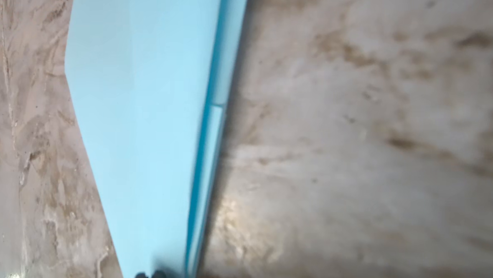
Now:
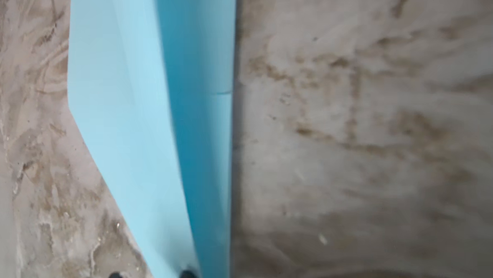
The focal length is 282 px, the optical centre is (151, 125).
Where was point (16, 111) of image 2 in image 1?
[25, 95]
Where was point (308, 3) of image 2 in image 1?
out of view
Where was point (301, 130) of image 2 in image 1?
[397, 141]
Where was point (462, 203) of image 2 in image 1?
out of view
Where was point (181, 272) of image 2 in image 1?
moved
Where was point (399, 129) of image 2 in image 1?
out of view
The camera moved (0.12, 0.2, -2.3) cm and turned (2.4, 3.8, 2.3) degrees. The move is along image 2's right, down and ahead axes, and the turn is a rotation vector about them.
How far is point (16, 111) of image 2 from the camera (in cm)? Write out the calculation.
Match in image 1: (25, 95)
Lens distortion: small
With the camera's turn undone = (25, 95) rotated by (-2.4, -3.8, -2.3) degrees = (1, 112)
Disparity in x = 1 - 16 = -15 px
Pixels from centre = 1 - 151 = -150 px
Depth = (focal length · move right - pixels from centre · move ahead) / disparity = (282 · 0.12 - (-150) · (-2.3)) / (-15) = (33.84 - 345) / (-15) = -311.16 / (-15) = 20.7 cm
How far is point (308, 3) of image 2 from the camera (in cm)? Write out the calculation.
Match in image 1: out of view, so can't triangulate
Depth by eye ≈ 8.0 cm
